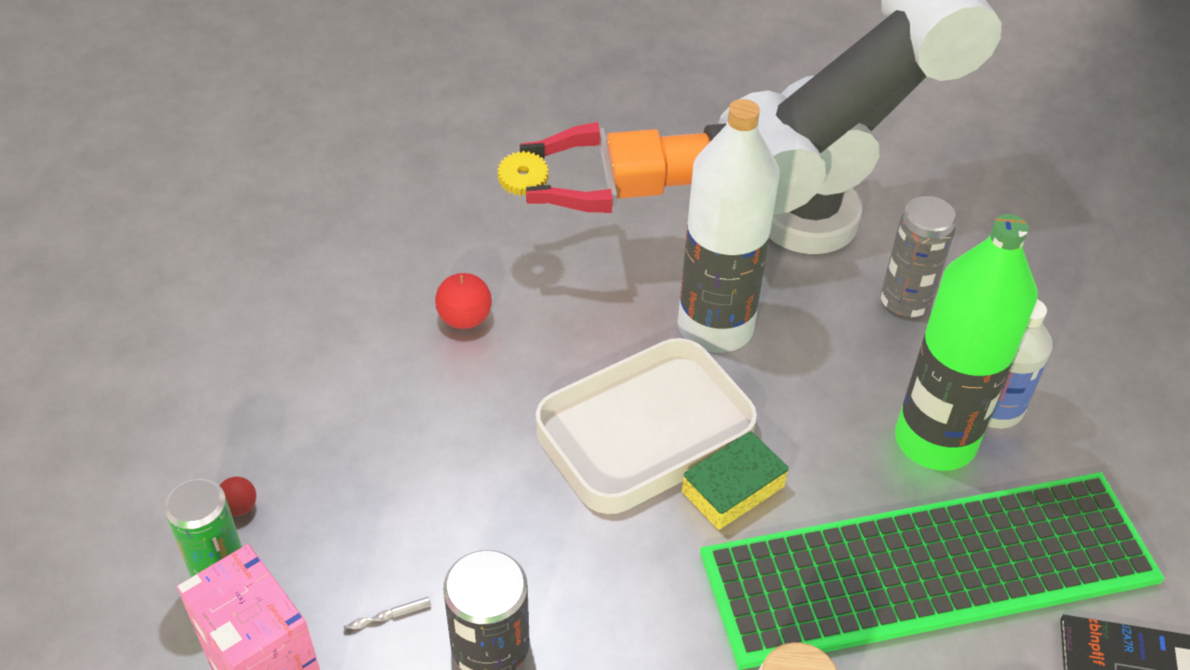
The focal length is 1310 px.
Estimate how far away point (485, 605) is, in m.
1.129
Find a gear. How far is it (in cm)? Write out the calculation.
Position in the image: (518, 166)
Edges: (497, 173), (548, 173)
Apparent span = 548 - 497 = 51 px
Actual span ≈ 5.5 cm
Depth = focal length · actual span / apparent span = 1310 · 5.5 / 51 = 141.3 cm
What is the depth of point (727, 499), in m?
1.299
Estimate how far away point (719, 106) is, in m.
1.766
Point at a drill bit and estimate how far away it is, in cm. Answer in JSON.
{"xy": [390, 613], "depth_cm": 123.7}
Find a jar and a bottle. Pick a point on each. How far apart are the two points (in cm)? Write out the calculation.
Jar: pixel (918, 256), depth ≈ 143.6 cm
Bottle: pixel (728, 234), depth ≈ 133.5 cm
Gap across the image ≈ 22.0 cm
Depth gap = 143.6 - 133.5 = 10.1 cm
Straight-line distance = √(gap across the image² + depth gap²) = √(22.0² + 10.1²) = 24.2 cm
